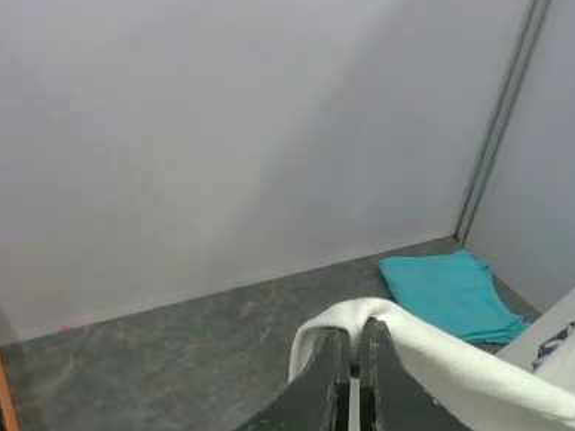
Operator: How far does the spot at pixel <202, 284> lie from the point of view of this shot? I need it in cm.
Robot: 97.2 cm
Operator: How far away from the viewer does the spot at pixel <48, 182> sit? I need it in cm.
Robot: 76.7 cm
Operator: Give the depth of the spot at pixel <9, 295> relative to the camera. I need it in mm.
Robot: 822 mm
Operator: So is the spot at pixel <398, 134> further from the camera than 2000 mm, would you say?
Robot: Nope
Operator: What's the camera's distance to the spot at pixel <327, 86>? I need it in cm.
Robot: 88.5 cm
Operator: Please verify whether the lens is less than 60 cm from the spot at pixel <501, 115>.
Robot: Nope
